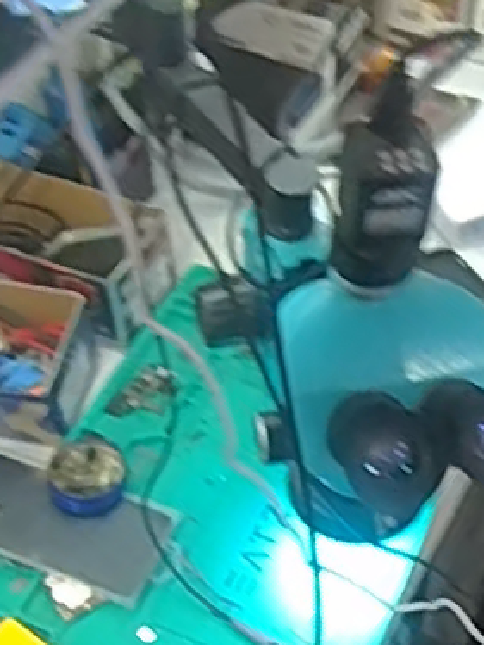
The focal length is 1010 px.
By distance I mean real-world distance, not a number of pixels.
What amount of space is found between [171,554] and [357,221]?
13.59 inches

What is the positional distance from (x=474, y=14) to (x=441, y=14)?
35 mm

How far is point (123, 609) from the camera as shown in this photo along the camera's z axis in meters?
0.73

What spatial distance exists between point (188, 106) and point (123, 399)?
24.8 centimetres

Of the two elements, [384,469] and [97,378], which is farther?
[97,378]

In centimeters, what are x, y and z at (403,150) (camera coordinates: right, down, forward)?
(7.9, -8.3, 50.2)

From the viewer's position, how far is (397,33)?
3.688ft

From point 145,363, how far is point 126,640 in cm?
25.5

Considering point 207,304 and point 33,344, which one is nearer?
point 207,304

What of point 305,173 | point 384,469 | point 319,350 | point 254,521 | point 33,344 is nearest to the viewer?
point 384,469

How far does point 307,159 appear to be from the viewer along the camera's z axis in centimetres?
70.6

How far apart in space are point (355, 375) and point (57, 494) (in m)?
0.31

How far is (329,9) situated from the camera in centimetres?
115.0

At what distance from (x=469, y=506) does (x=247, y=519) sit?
20.63 inches

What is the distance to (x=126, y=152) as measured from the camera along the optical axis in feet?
3.18

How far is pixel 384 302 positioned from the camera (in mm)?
561

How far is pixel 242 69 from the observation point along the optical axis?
1.16 m

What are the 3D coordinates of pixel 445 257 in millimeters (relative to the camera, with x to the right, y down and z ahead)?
(190, -60, 954)

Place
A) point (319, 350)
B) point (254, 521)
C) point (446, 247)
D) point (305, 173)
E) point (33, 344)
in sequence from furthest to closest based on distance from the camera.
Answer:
point (446, 247) > point (33, 344) > point (254, 521) > point (305, 173) > point (319, 350)

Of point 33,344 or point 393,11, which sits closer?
point 33,344

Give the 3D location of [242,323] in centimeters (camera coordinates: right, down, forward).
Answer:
(0.0, 0.1, 71.0)

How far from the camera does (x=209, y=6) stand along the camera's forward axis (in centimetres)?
109.5

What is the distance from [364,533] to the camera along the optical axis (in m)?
0.64
